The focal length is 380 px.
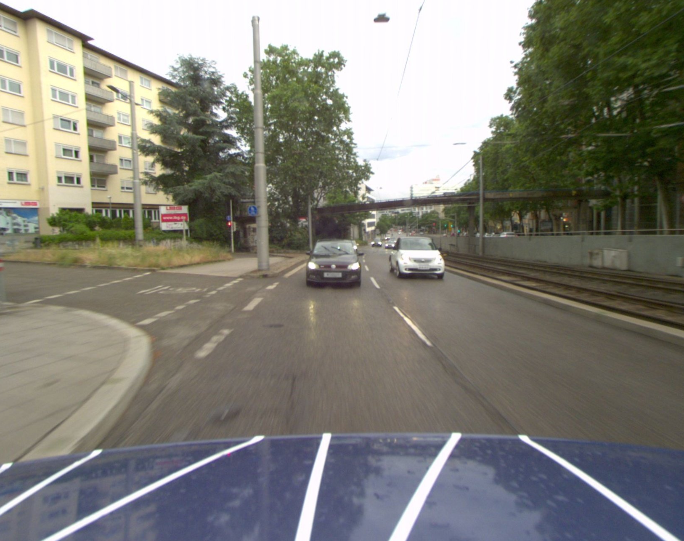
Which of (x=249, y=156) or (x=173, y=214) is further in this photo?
(x=249, y=156)

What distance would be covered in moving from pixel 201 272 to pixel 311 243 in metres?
27.3

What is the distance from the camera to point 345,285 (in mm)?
12547

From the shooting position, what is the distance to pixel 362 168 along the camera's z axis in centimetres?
4543

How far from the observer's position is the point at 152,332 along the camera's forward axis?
6926mm

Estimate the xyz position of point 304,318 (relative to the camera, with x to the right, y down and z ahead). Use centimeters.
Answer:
(-77, 94, 780)

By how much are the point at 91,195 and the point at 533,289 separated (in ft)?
141

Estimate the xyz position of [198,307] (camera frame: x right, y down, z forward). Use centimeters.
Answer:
(-344, 86, 910)

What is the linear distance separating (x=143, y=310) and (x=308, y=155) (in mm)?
32243

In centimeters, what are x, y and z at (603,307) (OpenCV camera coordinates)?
(672, 91, 1028)

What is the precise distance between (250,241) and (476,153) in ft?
141

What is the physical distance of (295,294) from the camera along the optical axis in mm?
10731

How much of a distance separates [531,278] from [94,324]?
15.8m

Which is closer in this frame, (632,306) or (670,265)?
(632,306)

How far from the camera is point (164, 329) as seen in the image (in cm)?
705

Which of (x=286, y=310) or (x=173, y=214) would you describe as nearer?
(x=286, y=310)

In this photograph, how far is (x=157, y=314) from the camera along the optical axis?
27.4 feet

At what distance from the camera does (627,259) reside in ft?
54.9

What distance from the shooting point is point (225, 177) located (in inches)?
1398

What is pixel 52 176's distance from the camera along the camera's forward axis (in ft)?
116

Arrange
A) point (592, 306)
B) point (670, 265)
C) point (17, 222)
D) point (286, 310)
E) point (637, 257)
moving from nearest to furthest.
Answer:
1. point (286, 310)
2. point (592, 306)
3. point (670, 265)
4. point (637, 257)
5. point (17, 222)

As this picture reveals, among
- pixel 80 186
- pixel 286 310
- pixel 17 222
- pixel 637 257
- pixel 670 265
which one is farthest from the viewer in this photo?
pixel 80 186

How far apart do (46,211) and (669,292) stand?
45.6 metres
